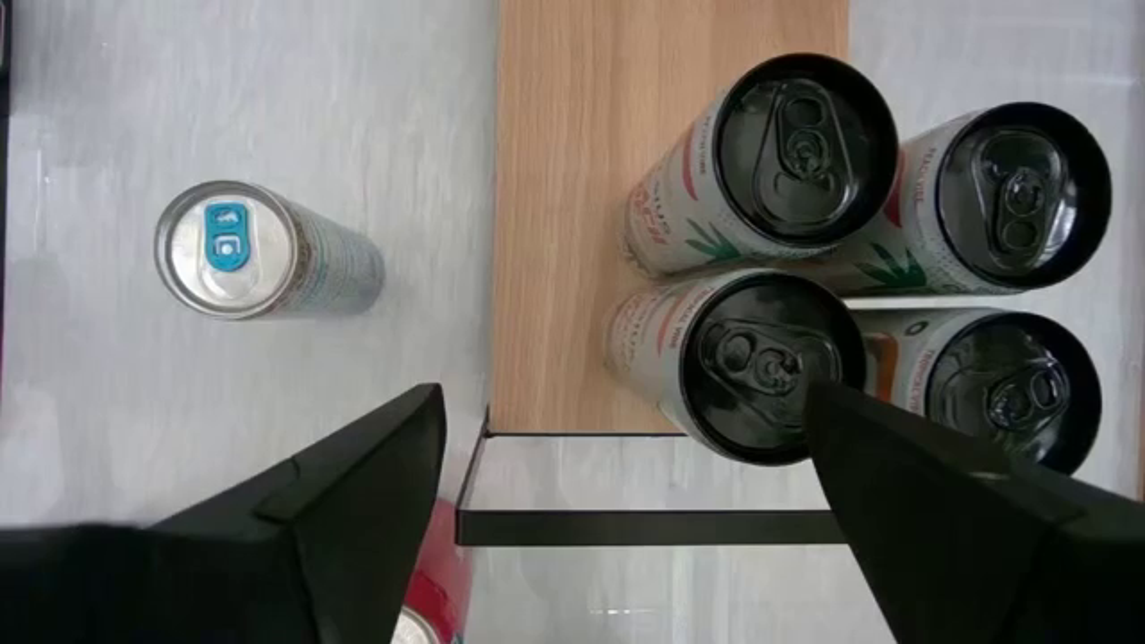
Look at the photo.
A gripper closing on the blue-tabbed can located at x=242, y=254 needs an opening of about 4.7 cm.
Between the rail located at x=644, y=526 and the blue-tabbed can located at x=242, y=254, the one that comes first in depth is the rail.
